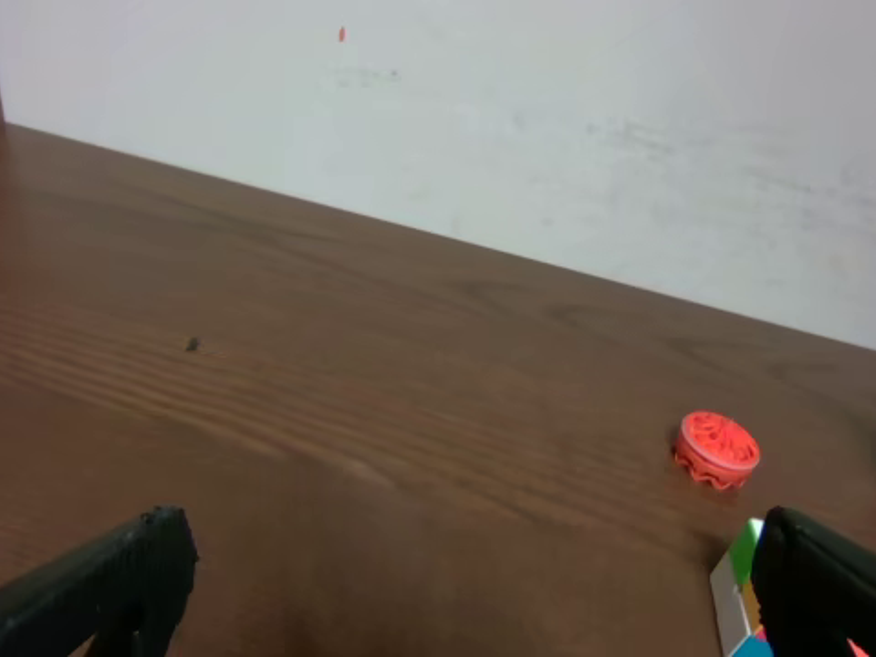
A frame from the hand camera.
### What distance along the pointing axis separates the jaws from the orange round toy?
About 23.3 cm

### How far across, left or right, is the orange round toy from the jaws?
Right by 16.1 cm

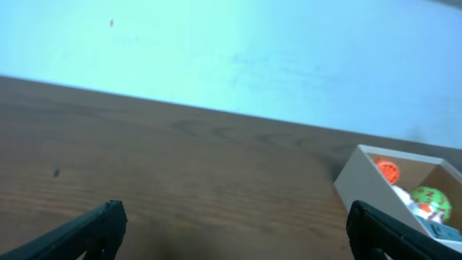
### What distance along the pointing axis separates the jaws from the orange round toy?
About 27.6 cm

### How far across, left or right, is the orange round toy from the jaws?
Right by 28.1 cm

